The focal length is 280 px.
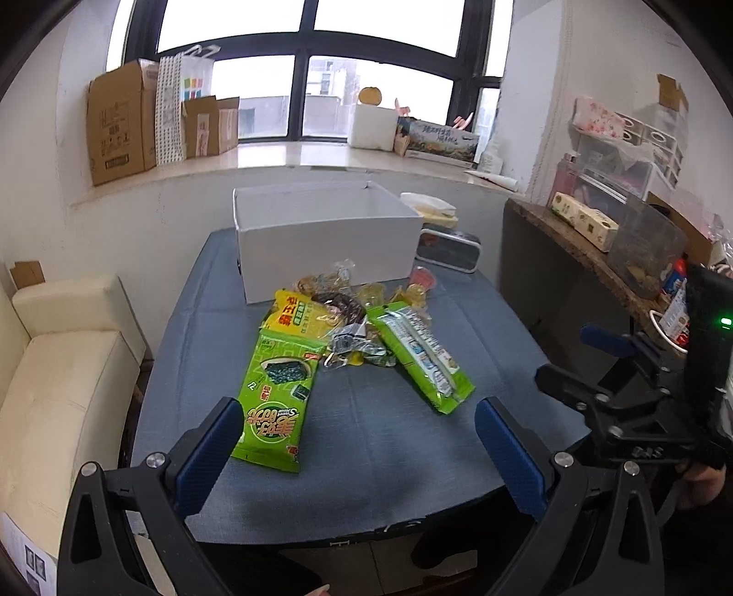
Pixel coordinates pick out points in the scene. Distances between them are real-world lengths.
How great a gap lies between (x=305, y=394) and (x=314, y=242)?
0.211 metres

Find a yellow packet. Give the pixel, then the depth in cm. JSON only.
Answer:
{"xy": [298, 314], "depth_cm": 33.8}

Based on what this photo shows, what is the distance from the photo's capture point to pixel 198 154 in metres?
0.698

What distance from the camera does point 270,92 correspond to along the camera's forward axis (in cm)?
83.3

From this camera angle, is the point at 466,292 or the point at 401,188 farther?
the point at 401,188

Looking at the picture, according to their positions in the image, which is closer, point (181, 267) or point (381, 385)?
point (381, 385)

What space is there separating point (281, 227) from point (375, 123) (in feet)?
2.618

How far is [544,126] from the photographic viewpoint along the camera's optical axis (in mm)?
595

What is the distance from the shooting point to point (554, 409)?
310mm

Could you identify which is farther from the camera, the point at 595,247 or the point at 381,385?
the point at 595,247

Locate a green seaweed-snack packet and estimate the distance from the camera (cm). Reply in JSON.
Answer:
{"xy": [277, 399], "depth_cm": 26.0}

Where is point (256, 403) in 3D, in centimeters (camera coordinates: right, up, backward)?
(-10.3, -8.4, -25.4)

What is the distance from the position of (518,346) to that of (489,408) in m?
0.361

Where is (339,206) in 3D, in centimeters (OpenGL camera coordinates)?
(-4.7, 23.3, -56.4)

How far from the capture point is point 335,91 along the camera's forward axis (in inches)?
35.25

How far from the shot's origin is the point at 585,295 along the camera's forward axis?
3.449 ft

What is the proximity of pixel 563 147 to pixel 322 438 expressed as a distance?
1072mm

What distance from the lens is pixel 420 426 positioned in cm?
28.4

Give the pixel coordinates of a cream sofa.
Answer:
[59, 367]

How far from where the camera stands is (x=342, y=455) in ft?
0.821

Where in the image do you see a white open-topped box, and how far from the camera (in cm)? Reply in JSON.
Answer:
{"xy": [320, 234], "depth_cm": 37.2}
